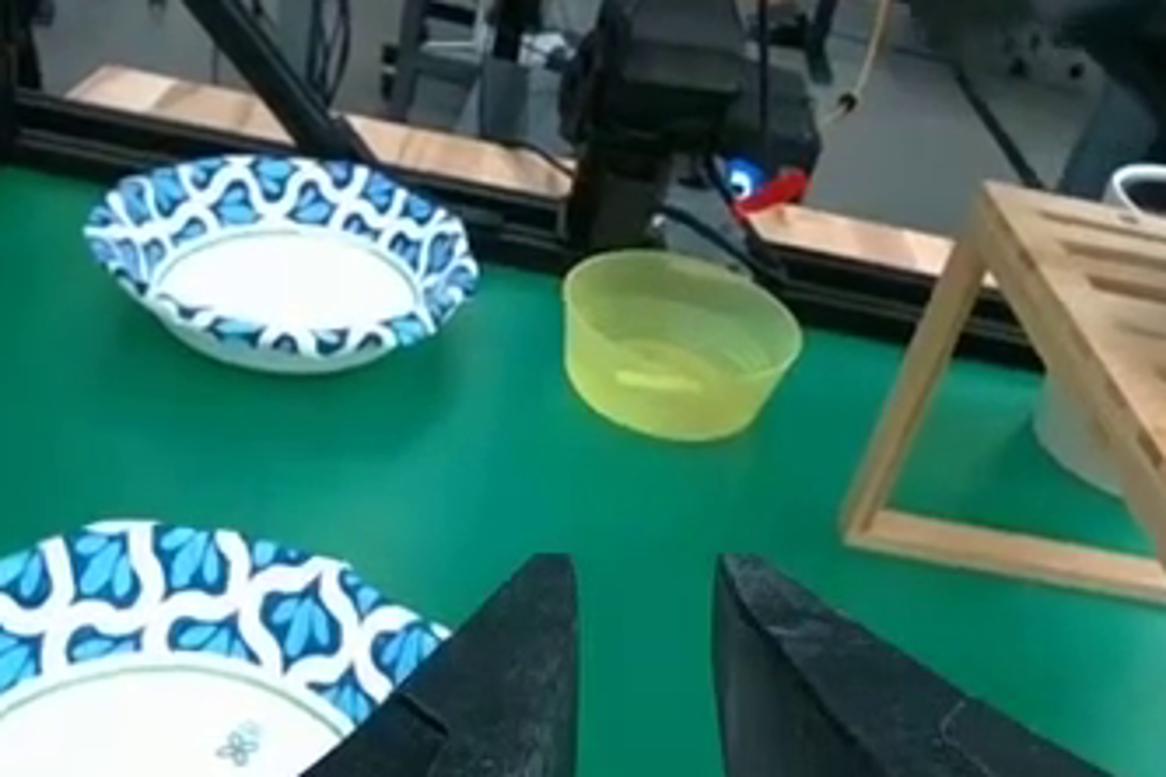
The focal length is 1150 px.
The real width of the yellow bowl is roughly 12 cm.
